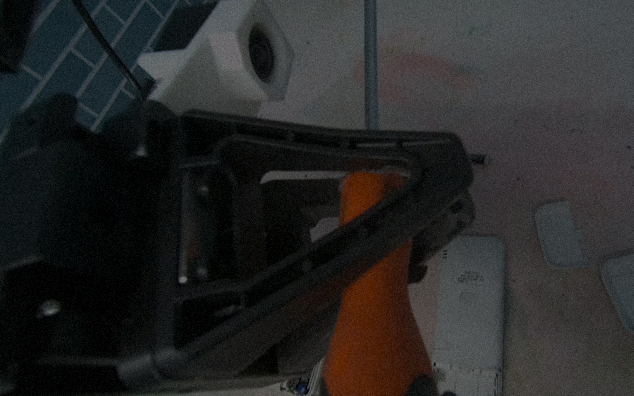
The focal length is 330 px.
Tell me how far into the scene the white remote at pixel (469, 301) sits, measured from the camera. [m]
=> 0.258 meters
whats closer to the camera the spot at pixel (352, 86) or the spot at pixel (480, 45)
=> the spot at pixel (480, 45)
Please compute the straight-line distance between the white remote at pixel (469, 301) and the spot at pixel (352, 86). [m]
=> 0.312 meters
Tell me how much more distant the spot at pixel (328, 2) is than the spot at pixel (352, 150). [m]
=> 0.488 meters
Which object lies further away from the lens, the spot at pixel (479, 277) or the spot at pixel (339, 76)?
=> the spot at pixel (339, 76)
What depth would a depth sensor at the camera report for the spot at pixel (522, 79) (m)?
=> 0.341 meters
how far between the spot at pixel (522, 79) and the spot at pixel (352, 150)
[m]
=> 0.348 meters
